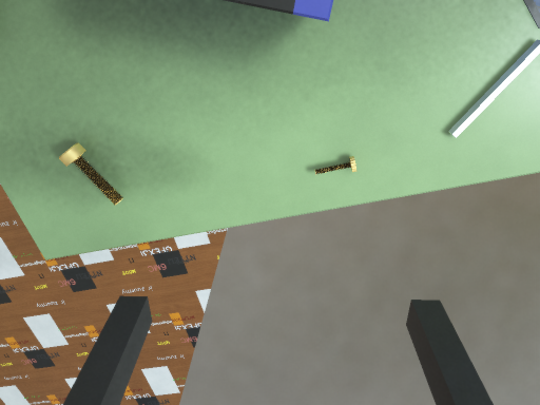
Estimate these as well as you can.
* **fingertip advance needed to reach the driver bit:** 12 centimetres
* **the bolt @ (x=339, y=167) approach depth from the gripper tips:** 12 centimetres
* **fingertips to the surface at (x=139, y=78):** left by 8 centimetres / up by 5 centimetres / forward by 13 centimetres
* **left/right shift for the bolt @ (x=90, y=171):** left by 12 centimetres
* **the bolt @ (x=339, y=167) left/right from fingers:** right by 4 centimetres
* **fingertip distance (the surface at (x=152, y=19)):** 17 centimetres
